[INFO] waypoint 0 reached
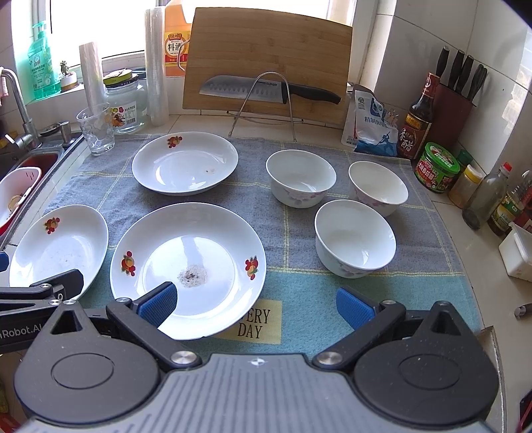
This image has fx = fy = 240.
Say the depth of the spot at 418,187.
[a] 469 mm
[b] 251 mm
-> [a]
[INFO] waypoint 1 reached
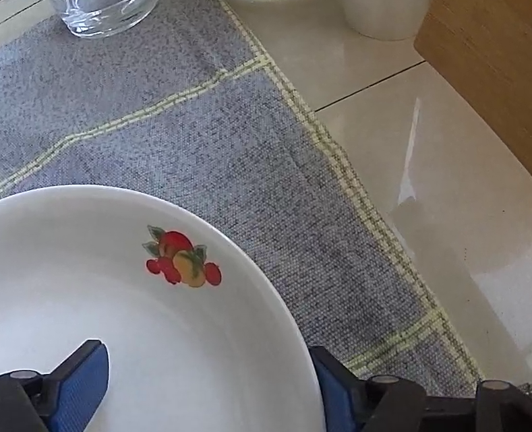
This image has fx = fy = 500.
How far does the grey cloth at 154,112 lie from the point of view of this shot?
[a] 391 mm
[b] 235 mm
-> [b]
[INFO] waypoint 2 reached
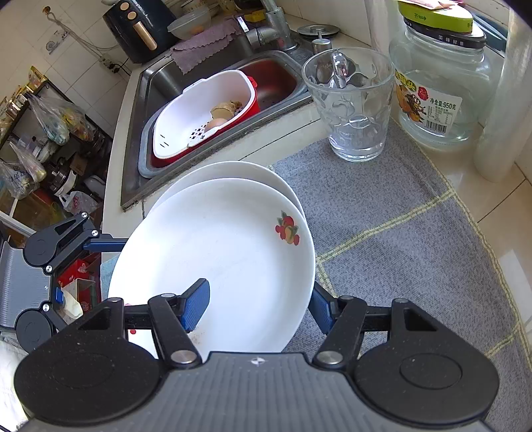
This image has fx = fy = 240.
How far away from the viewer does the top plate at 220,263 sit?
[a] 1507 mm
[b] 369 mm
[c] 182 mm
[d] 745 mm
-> [c]
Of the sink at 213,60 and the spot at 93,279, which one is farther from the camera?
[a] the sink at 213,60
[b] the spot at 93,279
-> [b]
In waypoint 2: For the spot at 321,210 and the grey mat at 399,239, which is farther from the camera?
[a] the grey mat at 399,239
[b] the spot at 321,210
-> [b]
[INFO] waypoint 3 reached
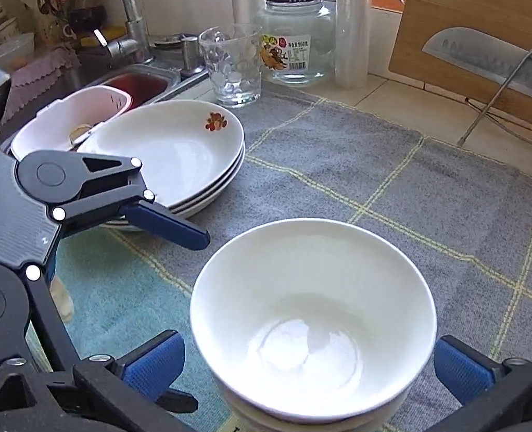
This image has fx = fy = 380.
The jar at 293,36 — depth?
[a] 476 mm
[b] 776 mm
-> [a]
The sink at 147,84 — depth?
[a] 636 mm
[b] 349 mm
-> [a]
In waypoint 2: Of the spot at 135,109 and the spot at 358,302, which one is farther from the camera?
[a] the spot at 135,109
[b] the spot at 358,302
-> [a]
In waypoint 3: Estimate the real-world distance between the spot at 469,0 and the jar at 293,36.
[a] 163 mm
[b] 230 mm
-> [b]
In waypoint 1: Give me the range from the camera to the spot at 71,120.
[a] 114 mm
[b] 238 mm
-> [b]
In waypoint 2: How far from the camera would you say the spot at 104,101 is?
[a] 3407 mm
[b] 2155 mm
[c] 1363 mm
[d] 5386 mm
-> [c]
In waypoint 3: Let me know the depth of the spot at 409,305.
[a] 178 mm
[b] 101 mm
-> [a]
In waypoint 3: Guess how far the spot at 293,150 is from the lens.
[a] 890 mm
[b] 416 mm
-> [b]
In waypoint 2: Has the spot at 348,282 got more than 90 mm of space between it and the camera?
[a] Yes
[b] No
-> [a]
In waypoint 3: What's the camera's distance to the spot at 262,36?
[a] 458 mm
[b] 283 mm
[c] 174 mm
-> [a]
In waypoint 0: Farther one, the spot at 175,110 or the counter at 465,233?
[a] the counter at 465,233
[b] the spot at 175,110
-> [b]
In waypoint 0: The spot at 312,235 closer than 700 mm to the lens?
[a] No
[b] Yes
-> [b]
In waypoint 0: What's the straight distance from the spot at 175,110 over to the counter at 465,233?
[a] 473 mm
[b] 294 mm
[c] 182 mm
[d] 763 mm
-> [d]
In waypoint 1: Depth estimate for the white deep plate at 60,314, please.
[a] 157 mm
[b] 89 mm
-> [a]
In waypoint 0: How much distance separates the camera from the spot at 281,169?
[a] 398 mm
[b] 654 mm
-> [a]
